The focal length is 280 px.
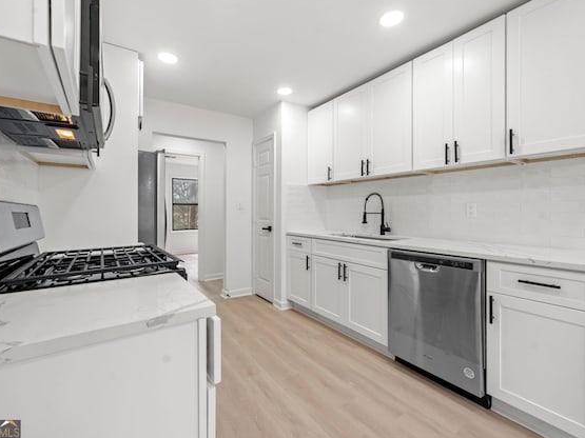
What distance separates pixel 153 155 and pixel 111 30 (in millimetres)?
933

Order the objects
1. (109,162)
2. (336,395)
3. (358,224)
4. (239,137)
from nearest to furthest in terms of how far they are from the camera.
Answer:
(336,395) < (109,162) < (358,224) < (239,137)

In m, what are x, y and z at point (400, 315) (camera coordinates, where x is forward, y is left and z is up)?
(2.10, -0.79, -0.71)

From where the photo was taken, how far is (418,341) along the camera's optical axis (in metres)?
1.97

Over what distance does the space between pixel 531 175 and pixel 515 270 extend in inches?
31.9

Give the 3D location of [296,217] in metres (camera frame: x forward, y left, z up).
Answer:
(3.52, -0.05, 0.02)

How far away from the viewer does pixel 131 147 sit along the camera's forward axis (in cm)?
221

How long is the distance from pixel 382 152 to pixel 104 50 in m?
2.43

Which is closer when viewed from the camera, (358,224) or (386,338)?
(386,338)

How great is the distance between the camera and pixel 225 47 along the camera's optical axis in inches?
92.7

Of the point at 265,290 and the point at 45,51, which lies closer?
the point at 45,51

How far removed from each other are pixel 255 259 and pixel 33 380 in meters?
3.45

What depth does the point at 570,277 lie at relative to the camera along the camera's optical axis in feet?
4.45

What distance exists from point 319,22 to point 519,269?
2030 millimetres

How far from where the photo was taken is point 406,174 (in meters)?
2.52

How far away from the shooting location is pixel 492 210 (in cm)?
213

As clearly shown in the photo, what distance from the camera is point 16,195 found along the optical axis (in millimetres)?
1406

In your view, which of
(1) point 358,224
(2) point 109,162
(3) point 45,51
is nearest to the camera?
(3) point 45,51

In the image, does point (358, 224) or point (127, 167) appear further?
point (358, 224)

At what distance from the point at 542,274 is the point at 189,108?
3738 mm

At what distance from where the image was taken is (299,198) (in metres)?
3.54

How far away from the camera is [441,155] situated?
2179 mm

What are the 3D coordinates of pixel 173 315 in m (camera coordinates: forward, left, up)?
(0.68, 0.29, -0.23)
